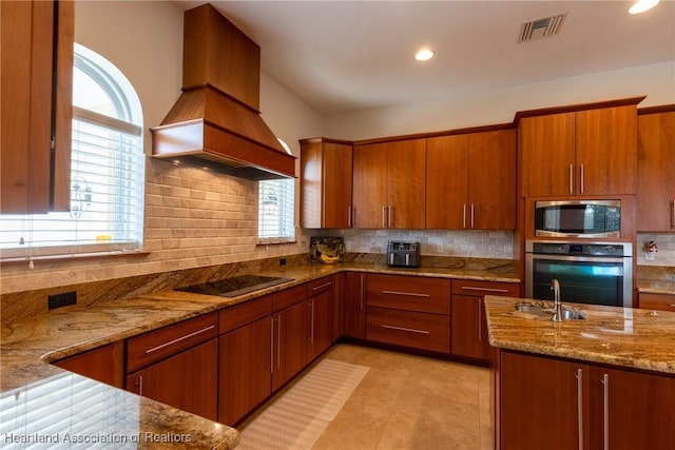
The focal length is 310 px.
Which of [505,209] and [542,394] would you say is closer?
[542,394]

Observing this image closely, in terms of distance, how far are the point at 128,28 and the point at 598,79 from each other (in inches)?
160

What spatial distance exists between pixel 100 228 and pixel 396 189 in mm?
2833

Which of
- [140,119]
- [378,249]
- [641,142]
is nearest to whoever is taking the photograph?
[140,119]

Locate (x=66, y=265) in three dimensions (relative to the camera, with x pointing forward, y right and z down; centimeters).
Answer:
(165, -142, 21)

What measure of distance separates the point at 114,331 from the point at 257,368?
3.60 ft

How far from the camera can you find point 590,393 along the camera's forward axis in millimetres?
1262

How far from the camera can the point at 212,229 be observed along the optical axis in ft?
8.37

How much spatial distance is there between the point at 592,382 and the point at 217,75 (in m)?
2.71

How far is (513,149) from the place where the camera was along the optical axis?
10.5 feet

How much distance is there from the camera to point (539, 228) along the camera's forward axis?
111 inches

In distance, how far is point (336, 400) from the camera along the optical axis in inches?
96.8

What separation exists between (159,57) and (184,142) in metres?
0.68

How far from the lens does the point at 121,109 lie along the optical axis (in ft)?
6.59

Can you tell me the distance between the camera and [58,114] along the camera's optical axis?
19.8 inches

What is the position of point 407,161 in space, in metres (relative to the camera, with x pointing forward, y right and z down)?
(3.67, 0.82, -0.74)

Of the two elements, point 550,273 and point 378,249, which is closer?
point 550,273

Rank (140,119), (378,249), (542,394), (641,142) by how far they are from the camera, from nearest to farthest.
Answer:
1. (542,394)
2. (140,119)
3. (641,142)
4. (378,249)

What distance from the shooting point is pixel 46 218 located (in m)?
1.62

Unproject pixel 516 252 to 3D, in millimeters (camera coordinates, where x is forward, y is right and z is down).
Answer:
(3295, 1870, 287)

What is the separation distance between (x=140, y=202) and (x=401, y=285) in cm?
249

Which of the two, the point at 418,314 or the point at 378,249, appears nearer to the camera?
the point at 418,314

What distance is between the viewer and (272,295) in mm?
2354
